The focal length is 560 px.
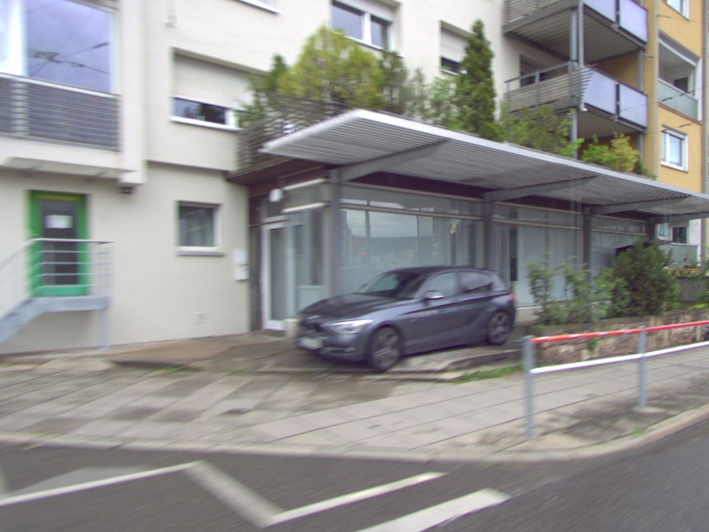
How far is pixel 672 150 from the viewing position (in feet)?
68.0

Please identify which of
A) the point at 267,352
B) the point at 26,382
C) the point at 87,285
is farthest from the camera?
the point at 87,285

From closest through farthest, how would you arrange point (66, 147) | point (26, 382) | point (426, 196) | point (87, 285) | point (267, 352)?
1. point (26, 382)
2. point (267, 352)
3. point (66, 147)
4. point (87, 285)
5. point (426, 196)

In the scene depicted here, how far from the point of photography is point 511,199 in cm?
1362

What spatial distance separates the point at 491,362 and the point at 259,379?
140 inches

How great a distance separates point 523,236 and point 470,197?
8.14ft

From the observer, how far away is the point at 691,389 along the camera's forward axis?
7450 mm

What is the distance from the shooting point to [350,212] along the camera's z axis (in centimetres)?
1085

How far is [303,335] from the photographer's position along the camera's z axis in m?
8.14

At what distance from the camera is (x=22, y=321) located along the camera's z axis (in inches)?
359

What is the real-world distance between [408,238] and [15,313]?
7.13m

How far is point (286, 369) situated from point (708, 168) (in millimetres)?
25149

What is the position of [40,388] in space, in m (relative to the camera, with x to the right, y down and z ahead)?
(-4.07, 1.54, 7.49)

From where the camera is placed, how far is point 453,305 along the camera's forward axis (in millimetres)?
8847

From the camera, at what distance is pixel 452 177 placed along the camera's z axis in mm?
11440

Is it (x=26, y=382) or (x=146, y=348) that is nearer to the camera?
(x=26, y=382)

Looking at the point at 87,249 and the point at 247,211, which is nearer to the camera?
the point at 87,249

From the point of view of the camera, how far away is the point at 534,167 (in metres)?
10.4

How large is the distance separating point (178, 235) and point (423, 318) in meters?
6.07

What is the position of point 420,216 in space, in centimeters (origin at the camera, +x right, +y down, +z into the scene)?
(143, -102, 1201)

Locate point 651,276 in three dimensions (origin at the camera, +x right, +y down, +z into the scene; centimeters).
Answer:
(612, 21, 1115)

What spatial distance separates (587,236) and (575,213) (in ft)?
2.37

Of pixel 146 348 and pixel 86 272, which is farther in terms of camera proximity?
pixel 86 272
